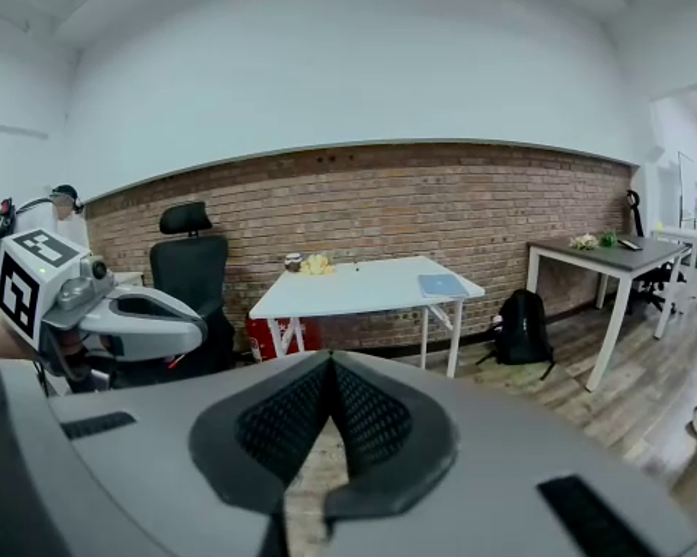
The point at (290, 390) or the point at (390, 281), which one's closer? point at (290, 390)
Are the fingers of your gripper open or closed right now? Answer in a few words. Closed or nearly closed
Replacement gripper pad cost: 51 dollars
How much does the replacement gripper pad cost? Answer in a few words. 51 dollars
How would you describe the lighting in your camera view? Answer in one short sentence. The room is brightly and fairly evenly lit.
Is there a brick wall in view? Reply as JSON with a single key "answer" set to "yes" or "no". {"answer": "yes"}
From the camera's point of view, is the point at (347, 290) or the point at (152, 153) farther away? point at (152, 153)
